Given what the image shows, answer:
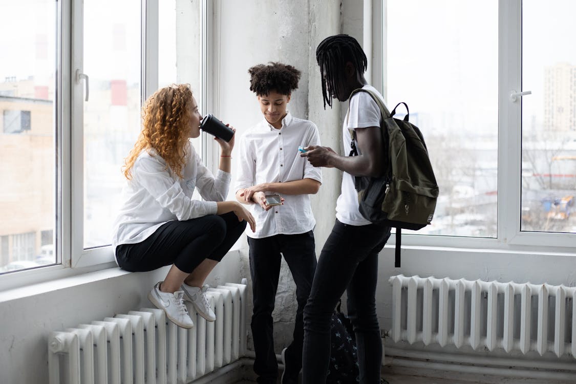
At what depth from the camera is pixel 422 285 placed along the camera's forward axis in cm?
275

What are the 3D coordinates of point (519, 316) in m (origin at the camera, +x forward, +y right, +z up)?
(2.73, 1.12, -0.60)

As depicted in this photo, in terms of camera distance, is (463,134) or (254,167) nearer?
(254,167)

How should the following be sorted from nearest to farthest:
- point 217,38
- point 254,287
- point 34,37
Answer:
1. point 34,37
2. point 254,287
3. point 217,38

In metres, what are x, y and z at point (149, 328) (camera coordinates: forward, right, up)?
(2.02, -0.49, -0.49)

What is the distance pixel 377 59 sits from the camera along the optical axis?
3.06m

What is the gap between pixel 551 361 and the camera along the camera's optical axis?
269 centimetres

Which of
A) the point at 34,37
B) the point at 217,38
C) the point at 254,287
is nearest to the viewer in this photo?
the point at 34,37

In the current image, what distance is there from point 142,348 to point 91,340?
248 millimetres

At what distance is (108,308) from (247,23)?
153 centimetres

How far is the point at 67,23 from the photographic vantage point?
201 cm

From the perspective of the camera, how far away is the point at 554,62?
9.07 ft

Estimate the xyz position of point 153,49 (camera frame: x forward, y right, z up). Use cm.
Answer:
(246, -58, 62)

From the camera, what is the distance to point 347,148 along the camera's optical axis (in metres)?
1.94

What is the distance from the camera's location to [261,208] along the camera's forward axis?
235cm

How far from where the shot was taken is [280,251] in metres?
2.38

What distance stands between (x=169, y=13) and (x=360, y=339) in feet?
5.50

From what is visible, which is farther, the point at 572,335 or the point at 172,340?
the point at 572,335

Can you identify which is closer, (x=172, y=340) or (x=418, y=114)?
(x=172, y=340)

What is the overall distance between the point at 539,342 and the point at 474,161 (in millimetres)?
925

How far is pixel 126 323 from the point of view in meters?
1.92

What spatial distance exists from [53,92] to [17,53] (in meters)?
0.18

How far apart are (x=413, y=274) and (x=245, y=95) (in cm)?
124
